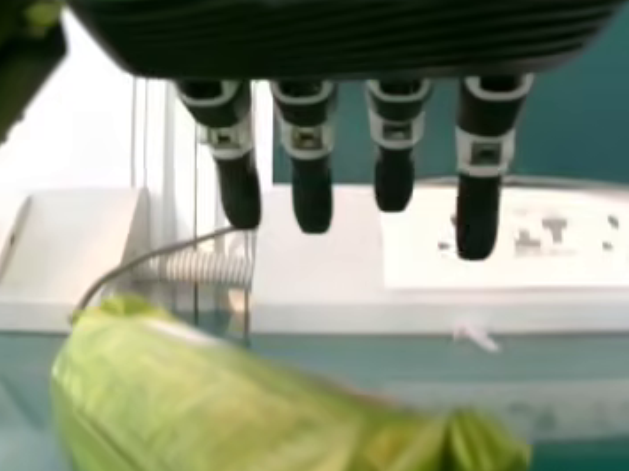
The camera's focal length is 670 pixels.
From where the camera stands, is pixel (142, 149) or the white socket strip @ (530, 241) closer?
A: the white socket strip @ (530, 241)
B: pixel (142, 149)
A
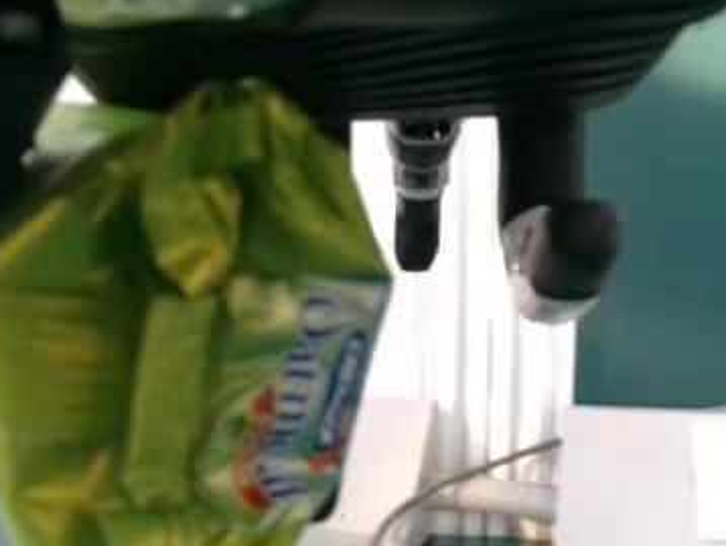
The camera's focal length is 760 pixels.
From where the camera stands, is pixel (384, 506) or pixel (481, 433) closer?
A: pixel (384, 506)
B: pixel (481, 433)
A
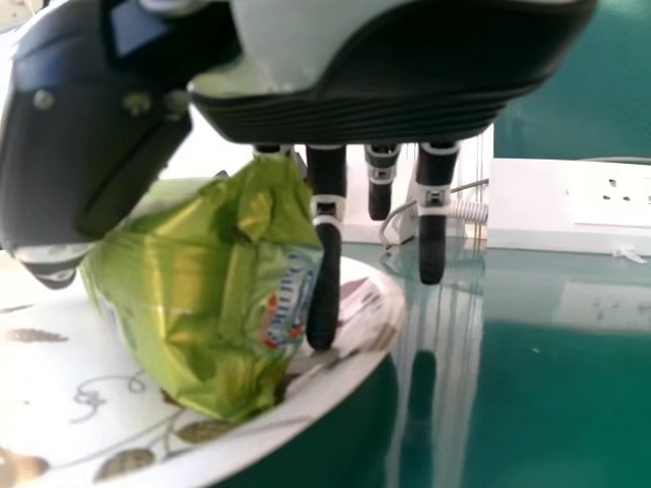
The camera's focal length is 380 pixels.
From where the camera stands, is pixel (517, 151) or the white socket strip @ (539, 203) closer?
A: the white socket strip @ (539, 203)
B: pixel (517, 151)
A
